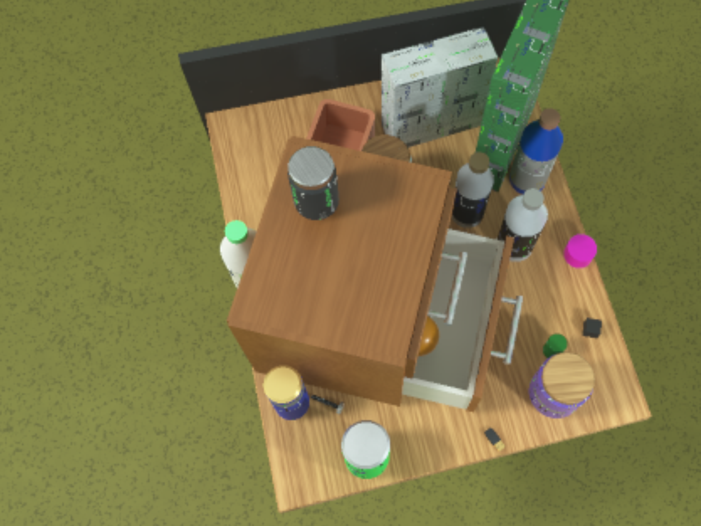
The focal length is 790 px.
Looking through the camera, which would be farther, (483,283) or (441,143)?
(441,143)

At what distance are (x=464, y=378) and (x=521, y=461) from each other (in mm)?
790

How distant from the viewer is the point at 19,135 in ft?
7.492

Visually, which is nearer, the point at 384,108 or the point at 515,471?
the point at 384,108

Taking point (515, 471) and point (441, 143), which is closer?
point (441, 143)

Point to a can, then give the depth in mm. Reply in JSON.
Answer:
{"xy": [365, 449], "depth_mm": 1072}

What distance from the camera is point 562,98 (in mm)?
2278

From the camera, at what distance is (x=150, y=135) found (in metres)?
2.271

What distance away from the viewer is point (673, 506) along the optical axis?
184.8 centimetres

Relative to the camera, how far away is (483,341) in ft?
3.769

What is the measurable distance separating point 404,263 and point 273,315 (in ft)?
0.597

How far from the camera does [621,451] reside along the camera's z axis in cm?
190.1

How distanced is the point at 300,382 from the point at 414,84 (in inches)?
18.83

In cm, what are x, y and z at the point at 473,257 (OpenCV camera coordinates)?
(19.9, -0.8, 127.5)

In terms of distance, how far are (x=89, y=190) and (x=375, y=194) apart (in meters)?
1.357

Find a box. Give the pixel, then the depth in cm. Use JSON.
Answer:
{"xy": [437, 86], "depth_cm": 123.0}

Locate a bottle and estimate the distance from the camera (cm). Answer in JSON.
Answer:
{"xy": [473, 190], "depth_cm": 120.0}

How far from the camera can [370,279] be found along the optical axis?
40.66 inches

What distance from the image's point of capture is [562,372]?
111.7 centimetres

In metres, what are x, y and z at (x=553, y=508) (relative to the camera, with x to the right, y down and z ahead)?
(0.484, 0.585, 1.858)

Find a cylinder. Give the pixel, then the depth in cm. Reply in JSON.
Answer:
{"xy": [580, 251], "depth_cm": 126.5}
